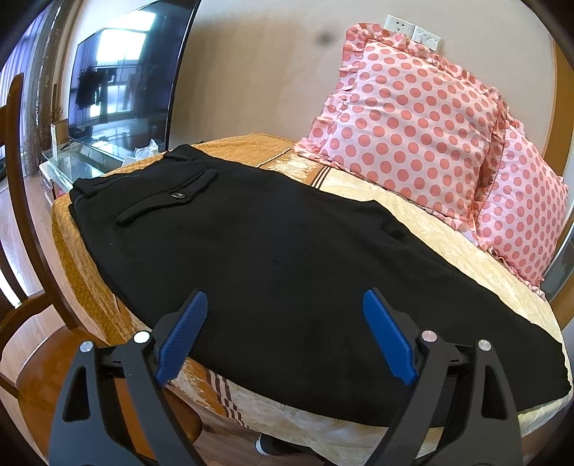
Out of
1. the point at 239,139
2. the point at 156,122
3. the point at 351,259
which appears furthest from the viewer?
the point at 156,122

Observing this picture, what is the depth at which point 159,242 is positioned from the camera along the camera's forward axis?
0.14m

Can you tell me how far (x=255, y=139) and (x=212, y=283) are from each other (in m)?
0.47

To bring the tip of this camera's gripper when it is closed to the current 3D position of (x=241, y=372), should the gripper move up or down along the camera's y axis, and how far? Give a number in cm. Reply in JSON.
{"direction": "down", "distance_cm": 3.6}

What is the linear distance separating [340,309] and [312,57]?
2.246 feet

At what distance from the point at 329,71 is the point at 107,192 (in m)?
0.64

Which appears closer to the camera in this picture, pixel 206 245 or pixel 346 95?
pixel 206 245

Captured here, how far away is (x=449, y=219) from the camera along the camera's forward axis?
0.42 meters

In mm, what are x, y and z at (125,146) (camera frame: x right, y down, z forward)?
(-684, -372, 686)

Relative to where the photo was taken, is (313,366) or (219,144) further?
(219,144)

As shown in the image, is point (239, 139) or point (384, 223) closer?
point (384, 223)

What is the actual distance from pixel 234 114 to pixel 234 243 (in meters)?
0.67

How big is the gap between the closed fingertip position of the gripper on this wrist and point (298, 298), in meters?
0.02

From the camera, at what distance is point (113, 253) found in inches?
4.37

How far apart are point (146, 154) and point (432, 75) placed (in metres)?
0.87

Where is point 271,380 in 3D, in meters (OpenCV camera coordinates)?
(-0.008, 0.075, 0.094)

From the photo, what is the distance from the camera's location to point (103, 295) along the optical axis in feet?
0.50

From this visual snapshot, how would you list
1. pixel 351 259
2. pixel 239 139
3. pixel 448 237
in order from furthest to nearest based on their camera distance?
1. pixel 239 139
2. pixel 448 237
3. pixel 351 259

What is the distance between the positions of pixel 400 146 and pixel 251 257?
1.478 ft

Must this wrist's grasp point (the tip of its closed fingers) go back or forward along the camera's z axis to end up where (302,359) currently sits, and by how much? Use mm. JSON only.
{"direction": "back", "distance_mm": 22}

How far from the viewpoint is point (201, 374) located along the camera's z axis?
0.12m

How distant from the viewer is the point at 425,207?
452 millimetres

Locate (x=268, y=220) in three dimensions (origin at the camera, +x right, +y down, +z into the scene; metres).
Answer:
(-0.017, -0.013, 0.204)

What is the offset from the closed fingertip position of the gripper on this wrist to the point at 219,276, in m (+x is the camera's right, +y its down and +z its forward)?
(-0.044, -0.007, 0.006)

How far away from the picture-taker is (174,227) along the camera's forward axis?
0.15 metres

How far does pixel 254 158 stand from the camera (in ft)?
1.32

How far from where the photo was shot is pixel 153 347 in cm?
6.2
